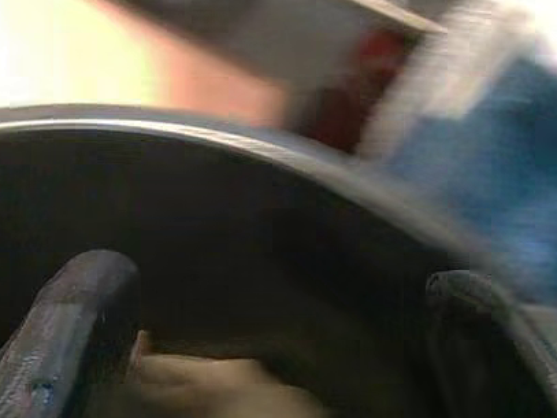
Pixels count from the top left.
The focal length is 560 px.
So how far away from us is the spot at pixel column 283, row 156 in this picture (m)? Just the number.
0.160

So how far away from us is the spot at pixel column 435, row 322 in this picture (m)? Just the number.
0.102

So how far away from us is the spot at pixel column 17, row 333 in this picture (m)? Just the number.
0.068

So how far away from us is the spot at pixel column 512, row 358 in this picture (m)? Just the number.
0.075

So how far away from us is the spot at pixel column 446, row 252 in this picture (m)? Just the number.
0.134

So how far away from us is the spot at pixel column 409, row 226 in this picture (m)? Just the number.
0.146

